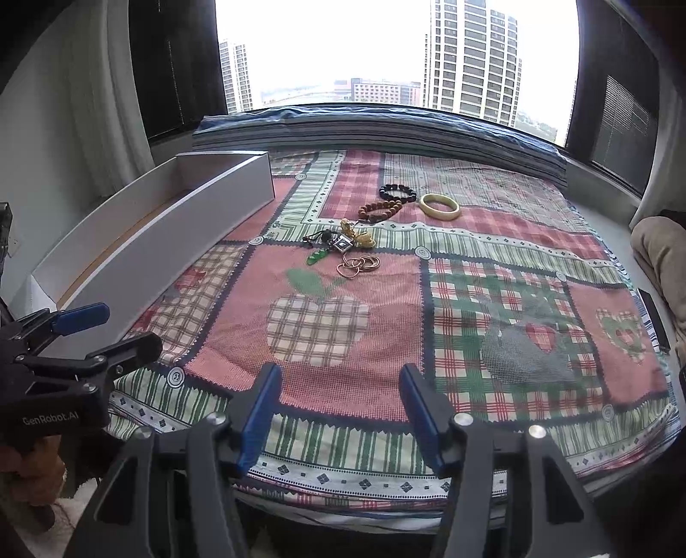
Can you tell me whether the spot at (448, 463) or the spot at (370, 195) is closer to the camera?
=> spot at (448, 463)
Can you tell me whether the spot at (297, 280) or the spot at (336, 71) is closer to the camera?
=> spot at (297, 280)
Can you tell me whether the spot at (151, 301) or the spot at (233, 186) is closer to the camera?
=> spot at (151, 301)
For this image, determine the depth of the spot at (170, 242). Measure in centimetres.
=> 30.5
distance the spot at (151, 301) and the spot at (170, 242)
Measure in centimetres.
=> 8.8
